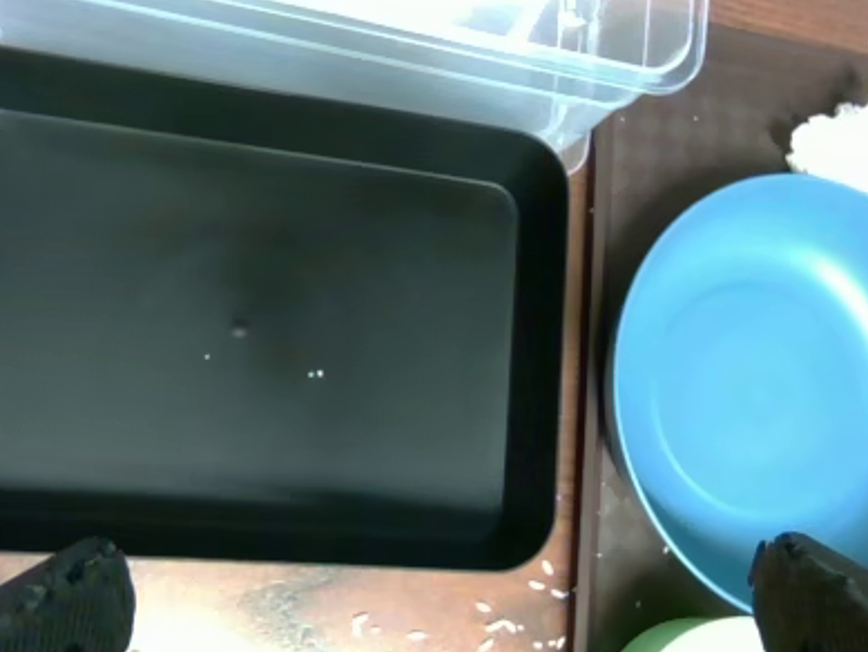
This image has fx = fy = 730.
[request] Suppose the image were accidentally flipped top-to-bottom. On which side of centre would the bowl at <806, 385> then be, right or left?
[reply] right
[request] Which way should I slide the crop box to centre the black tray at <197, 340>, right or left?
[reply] left
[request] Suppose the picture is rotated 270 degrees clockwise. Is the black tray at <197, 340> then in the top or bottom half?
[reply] bottom
